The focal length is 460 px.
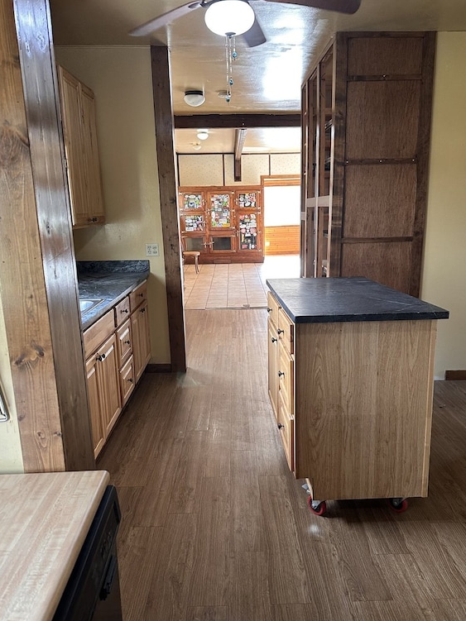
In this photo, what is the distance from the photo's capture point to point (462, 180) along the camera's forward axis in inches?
137

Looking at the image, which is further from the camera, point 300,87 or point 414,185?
point 300,87

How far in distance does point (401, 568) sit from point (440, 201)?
2.69 meters

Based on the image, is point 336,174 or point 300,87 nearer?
point 336,174

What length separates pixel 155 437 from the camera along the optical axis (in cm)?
290

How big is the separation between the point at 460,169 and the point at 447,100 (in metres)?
0.51

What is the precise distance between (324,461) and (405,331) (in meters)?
0.67

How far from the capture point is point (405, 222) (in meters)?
3.51

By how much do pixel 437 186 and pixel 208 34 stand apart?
2.01 meters

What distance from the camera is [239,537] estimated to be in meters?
1.95

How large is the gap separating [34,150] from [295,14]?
2.70 m

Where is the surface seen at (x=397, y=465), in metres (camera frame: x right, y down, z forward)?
(0.73, 0.69, 2.02)

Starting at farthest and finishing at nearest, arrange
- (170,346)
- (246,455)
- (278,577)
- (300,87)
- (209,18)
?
(300,87)
(170,346)
(246,455)
(209,18)
(278,577)

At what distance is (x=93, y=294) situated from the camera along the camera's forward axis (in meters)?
2.90

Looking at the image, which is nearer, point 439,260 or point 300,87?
point 439,260

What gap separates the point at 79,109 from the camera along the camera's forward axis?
3262 millimetres

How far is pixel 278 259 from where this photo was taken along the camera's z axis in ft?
40.1

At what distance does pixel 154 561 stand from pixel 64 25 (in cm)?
324

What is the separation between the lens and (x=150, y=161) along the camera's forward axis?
3733mm

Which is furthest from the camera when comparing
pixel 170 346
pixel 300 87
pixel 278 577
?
pixel 300 87

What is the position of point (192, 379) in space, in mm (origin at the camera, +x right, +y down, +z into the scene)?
(-340, 579, 3878)

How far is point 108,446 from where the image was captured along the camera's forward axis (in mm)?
2811

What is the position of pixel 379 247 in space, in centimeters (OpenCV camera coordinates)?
(112, -48, 352)
